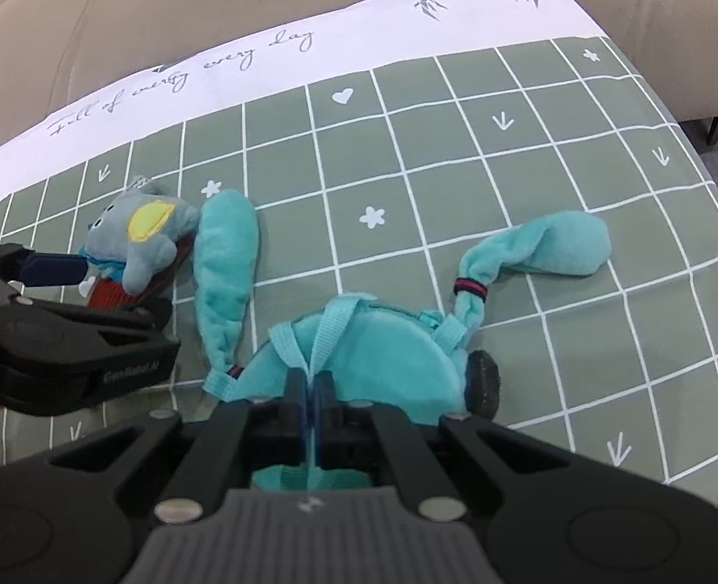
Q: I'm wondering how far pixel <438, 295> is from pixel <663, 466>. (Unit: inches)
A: Just about 6 inches.
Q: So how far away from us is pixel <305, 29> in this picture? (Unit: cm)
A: Close to 32 centimetres.
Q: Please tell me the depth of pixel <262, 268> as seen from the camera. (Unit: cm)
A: That's 24 centimetres.
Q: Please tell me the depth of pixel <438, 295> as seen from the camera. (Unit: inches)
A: Depth: 9 inches.
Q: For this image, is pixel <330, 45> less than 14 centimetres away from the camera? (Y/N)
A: N
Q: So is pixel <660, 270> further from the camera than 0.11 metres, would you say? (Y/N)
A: Y
